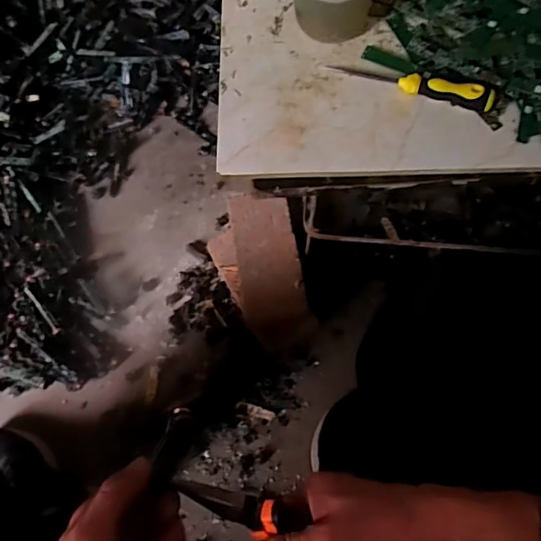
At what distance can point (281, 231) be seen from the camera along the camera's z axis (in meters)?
0.800

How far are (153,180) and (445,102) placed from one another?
1.944 feet

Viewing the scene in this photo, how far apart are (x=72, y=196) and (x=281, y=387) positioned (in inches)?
19.40

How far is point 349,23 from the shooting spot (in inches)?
18.85

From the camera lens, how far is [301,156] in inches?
17.74

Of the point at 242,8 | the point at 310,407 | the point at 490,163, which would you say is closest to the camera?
the point at 490,163

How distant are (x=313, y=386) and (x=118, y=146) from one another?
553 millimetres

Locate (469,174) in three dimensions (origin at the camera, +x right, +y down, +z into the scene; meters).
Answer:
(0.177, -0.086, 0.453)

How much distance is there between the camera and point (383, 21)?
1.646ft

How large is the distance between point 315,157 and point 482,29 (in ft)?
0.672

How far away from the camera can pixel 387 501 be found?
310 millimetres

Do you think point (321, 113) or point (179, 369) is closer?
point (321, 113)

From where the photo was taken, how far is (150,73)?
0.943 metres

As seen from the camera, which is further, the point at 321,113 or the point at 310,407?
the point at 310,407

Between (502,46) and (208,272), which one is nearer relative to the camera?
(502,46)

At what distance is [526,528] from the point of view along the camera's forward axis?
0.944 ft

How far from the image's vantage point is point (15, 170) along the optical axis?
873mm

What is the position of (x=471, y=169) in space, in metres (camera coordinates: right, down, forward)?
(0.178, -0.089, 0.450)

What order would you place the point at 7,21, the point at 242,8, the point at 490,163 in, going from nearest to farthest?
the point at 490,163 < the point at 242,8 < the point at 7,21

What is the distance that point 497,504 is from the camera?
11.65 inches

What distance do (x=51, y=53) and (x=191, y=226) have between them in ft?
1.334

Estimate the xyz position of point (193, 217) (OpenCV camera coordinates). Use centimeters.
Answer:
(-13.7, -9.4, 90.8)

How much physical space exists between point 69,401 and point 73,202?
342 millimetres
